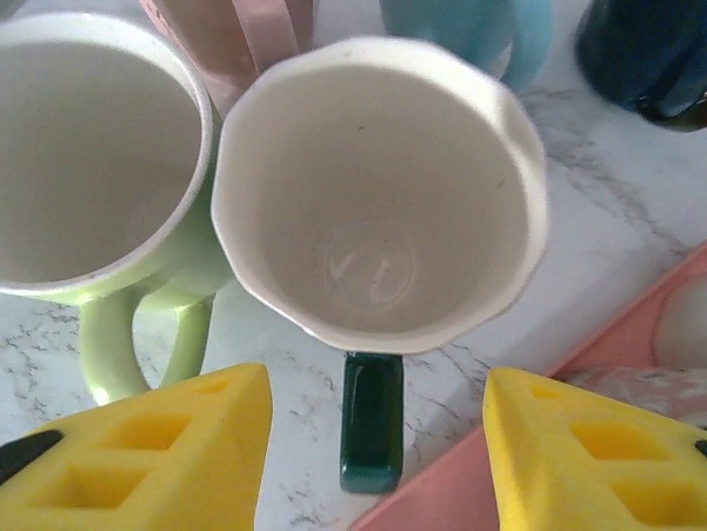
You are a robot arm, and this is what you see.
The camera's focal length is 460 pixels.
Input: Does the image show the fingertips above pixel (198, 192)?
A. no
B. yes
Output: A. no
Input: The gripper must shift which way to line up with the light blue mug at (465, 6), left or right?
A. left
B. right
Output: B. right
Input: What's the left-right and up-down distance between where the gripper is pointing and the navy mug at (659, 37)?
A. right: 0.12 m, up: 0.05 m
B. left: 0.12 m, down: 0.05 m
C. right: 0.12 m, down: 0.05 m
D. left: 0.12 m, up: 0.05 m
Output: A. right: 0.12 m, up: 0.05 m
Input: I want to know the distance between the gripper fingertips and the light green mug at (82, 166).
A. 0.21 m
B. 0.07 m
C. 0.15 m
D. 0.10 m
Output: C. 0.15 m
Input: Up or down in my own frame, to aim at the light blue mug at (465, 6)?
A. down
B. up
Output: B. up
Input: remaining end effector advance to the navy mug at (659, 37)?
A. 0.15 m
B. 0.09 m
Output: A. 0.15 m
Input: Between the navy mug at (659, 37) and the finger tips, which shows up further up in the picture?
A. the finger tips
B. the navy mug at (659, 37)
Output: B. the navy mug at (659, 37)
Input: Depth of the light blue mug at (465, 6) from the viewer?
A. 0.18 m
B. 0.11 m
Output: A. 0.18 m
